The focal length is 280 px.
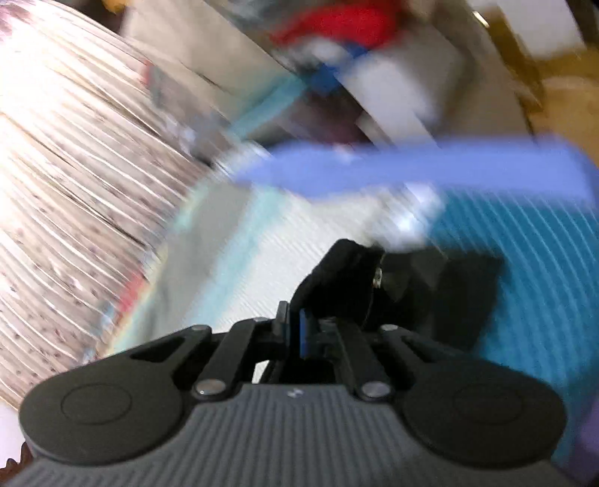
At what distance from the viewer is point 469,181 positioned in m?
0.249

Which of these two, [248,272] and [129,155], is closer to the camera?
[248,272]

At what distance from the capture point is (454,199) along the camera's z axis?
0.843 feet

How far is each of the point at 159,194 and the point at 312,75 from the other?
3.749ft

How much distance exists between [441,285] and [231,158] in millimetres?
738

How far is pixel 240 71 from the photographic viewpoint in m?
0.483

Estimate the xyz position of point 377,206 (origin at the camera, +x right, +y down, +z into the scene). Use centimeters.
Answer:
(11.0, -4.6, 35.1)

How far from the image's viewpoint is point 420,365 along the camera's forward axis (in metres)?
0.062

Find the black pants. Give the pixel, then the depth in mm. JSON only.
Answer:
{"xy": [408, 288], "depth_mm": 252}

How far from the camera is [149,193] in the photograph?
127.7 cm

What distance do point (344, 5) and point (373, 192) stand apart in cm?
26.1

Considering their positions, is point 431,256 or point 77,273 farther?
point 77,273

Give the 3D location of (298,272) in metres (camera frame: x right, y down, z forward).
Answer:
(0.008, 0.044, 0.413)

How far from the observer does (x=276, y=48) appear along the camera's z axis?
0.384m

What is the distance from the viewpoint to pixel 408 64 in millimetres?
289

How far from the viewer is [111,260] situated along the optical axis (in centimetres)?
122.6

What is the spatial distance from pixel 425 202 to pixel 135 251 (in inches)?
54.72

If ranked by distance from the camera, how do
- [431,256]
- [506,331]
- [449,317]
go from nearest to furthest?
1. [506,331]
2. [449,317]
3. [431,256]
